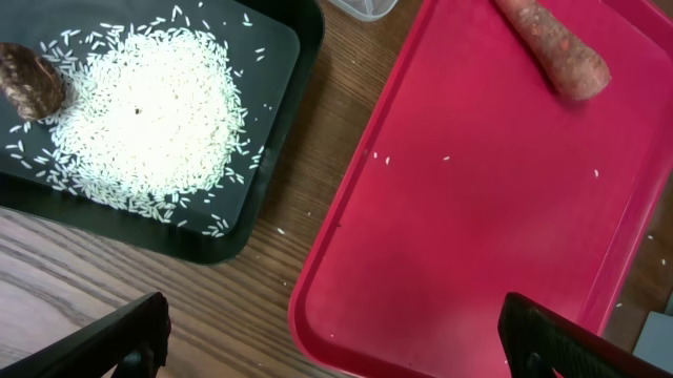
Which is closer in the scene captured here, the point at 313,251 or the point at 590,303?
the point at 313,251

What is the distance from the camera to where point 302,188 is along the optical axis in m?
0.27

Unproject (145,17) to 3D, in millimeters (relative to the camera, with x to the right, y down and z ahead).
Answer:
(-129, -116, 227)

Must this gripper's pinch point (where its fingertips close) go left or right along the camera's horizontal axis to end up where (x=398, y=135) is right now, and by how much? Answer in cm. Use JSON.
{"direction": "right", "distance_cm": 5.1}

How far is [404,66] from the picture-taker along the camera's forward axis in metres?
0.28

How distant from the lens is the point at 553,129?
31.8cm

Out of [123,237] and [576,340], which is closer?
[576,340]

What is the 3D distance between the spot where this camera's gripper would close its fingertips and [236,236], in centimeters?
16.9

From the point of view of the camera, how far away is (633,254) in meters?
0.34

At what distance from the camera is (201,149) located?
0.790 feet

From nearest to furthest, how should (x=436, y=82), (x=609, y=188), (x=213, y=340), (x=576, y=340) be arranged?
(x=576, y=340)
(x=213, y=340)
(x=436, y=82)
(x=609, y=188)

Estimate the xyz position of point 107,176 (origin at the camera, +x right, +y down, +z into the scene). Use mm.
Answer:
(-155, -9, 228)

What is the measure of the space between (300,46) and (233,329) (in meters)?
0.22

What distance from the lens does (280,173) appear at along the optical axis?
10.27 inches

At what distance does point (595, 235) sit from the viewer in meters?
0.34

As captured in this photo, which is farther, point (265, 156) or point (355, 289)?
point (355, 289)

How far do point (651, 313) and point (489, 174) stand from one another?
0.25 metres

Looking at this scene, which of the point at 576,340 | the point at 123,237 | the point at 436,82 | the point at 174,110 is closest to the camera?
the point at 576,340

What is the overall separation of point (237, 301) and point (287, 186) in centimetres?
9.6

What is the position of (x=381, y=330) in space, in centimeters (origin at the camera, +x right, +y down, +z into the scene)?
(3.7, 11.9, 28.7)

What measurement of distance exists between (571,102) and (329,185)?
0.25m

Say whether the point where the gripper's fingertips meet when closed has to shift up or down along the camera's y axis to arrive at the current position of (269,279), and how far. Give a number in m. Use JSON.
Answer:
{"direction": "down", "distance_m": 0.036}

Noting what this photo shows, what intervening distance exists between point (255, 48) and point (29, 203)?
0.561ft

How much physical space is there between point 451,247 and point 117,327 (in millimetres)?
270

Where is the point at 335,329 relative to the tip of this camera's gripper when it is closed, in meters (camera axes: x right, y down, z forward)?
(0.000, 0.080, 0.182)

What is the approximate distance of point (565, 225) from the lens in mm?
327

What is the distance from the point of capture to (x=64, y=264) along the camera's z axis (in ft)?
0.75
